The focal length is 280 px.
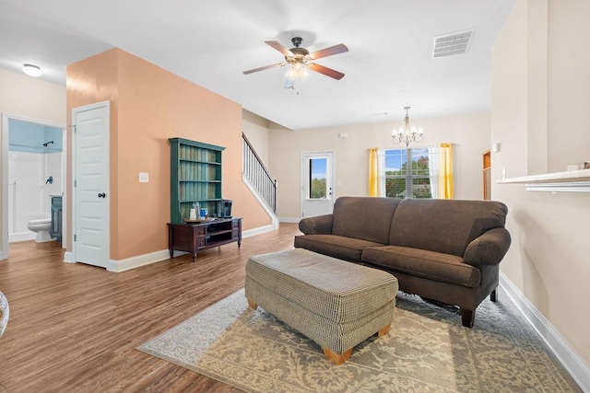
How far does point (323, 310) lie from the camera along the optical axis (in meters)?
1.67

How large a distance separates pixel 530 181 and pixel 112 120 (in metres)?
4.31

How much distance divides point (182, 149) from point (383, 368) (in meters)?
3.95

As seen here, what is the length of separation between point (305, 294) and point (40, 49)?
4.60 m

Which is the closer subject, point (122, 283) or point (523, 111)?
point (523, 111)

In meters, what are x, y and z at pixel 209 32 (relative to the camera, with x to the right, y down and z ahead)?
(-0.98, -1.89, 3.21)

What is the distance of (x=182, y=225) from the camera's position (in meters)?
4.08

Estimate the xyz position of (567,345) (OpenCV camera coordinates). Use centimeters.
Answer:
(161, 88, 165)

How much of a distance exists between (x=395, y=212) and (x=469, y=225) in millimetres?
775

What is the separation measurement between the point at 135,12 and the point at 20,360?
10.2 ft

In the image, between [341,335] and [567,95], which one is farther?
[567,95]

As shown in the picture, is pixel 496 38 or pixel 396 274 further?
pixel 496 38

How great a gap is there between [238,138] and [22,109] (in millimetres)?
3407

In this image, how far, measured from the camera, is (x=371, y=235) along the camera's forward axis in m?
3.20

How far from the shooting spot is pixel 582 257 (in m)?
1.57

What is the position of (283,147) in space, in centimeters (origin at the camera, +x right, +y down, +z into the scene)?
(-36, -153, 877)

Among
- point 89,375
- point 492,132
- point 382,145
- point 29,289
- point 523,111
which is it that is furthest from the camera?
point 382,145

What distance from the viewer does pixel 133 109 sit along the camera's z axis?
3.72 meters

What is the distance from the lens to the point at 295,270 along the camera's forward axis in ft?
6.73

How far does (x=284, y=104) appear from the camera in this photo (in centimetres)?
596

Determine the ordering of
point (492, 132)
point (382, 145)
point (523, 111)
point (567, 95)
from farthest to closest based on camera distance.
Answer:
point (382, 145) > point (492, 132) > point (523, 111) > point (567, 95)

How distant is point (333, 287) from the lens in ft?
5.63

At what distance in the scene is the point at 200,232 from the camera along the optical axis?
13.4ft
